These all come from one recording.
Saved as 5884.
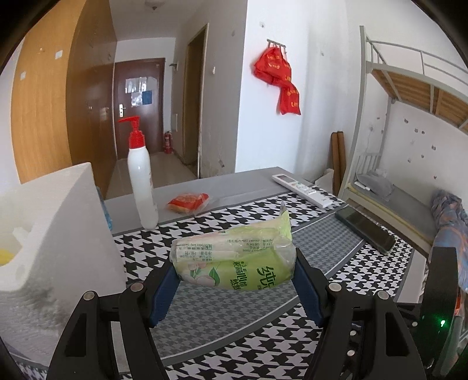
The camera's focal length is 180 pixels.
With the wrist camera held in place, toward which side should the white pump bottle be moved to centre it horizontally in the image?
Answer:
right
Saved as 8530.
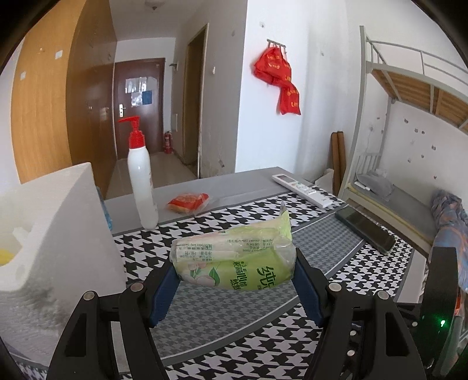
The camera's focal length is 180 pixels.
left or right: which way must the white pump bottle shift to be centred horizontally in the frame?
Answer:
right
